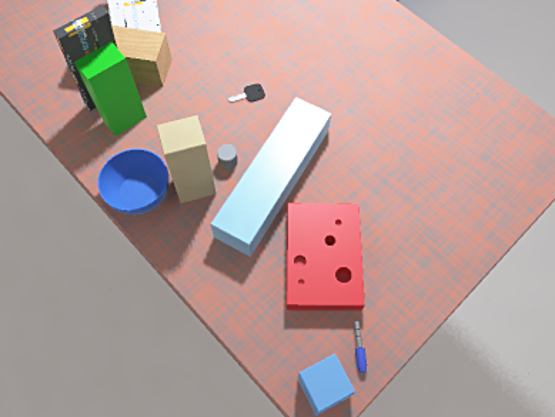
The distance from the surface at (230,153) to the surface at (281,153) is 7 centimeters.
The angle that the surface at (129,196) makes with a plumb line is 89°.
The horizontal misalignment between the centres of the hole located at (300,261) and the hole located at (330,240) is 4 centimeters.
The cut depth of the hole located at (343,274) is 2 centimeters.
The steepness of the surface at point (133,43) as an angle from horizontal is 0°.
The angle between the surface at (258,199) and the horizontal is 0°.
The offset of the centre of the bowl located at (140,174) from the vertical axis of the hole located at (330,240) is 24 centimeters.
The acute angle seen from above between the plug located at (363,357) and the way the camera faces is 5°.
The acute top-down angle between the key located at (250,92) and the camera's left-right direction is 20°.
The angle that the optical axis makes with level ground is 65°.
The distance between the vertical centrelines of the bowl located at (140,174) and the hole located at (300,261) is 22 centimeters.
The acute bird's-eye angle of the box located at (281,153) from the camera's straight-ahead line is 29°.
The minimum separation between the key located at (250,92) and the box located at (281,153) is 5 centimeters.
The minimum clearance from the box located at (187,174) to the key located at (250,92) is 11 centimeters.
